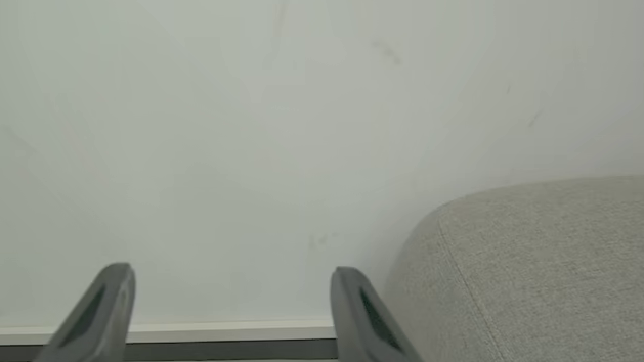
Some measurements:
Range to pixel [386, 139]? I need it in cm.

58.7 centimeters.

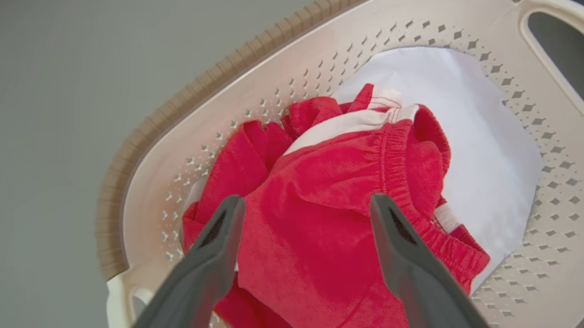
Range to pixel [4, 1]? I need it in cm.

33.0 centimeters.

